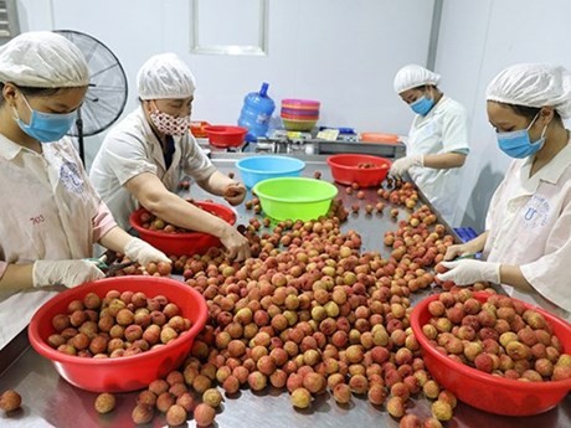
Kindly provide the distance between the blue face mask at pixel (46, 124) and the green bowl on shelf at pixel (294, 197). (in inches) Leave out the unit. 46.0
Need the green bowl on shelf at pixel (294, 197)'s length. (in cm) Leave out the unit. 27.5
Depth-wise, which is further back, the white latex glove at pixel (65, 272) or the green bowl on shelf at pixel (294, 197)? green bowl on shelf
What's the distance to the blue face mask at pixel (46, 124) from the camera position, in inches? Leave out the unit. 66.9
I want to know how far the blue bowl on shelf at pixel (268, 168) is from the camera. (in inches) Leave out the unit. 118.2
